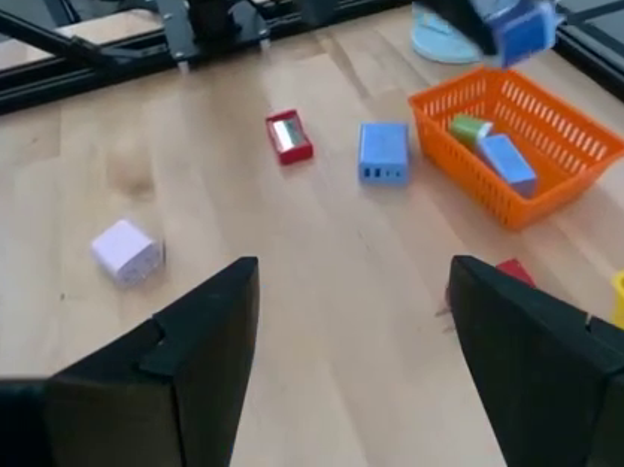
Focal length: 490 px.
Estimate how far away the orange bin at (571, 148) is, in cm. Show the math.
Real size ~ 11.9 cm
Edge pixels: (464, 189), (547, 92)
Size in pixels = sqrt((547 - 464)**2 + (189 - 92)**2) = 128 px
Depth = focal length * real size / size in pixels = 490 * 11.9 / 128 = 45.6 cm
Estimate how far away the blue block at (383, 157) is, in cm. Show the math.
Real size ~ 6.0 cm
Edge pixels: (383, 123), (383, 184)
Size in pixels = 184 - 123 = 61 px
Depth = focal length * real size / size in pixels = 490 * 6.0 / 61 = 48.2 cm
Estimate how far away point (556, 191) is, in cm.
36.7
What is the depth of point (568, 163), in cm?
43.7
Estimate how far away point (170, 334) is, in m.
0.069
